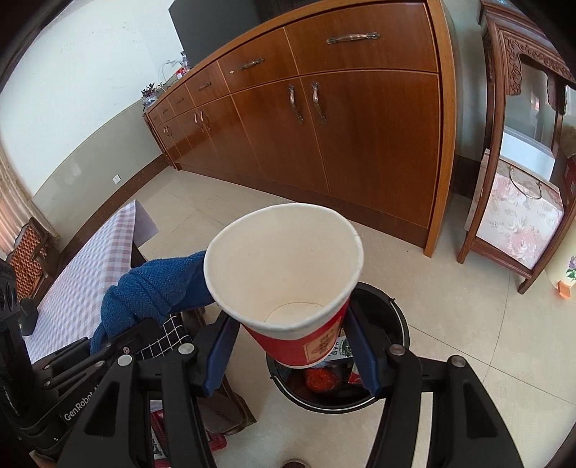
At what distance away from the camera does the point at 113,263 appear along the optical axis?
1.025ft

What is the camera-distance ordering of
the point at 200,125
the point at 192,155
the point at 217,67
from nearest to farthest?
the point at 217,67
the point at 200,125
the point at 192,155

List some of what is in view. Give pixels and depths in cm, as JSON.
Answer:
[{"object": "black bin", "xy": [388, 313], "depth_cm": 35.1}, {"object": "red paper cup", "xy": [288, 274], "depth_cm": 12.2}]

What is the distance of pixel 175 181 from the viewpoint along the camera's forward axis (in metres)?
1.818

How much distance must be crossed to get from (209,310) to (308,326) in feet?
2.511

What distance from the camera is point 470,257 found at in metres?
0.570

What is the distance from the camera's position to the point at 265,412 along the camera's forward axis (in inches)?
18.33

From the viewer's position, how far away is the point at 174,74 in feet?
4.500

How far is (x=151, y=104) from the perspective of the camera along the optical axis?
1.629 metres

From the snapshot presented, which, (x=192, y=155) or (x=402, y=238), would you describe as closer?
(x=402, y=238)

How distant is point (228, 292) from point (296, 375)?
0.416 m

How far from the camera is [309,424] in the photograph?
0.419 metres

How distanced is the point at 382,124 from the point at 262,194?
790 millimetres

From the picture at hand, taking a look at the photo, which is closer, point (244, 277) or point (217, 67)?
point (244, 277)

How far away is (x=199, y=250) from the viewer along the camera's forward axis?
39.11 inches

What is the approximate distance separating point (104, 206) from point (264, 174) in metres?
2.279

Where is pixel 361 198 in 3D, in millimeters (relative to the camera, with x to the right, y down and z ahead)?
(237, -167, 701)

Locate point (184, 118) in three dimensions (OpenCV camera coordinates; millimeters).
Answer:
(-675, -820, 1112)
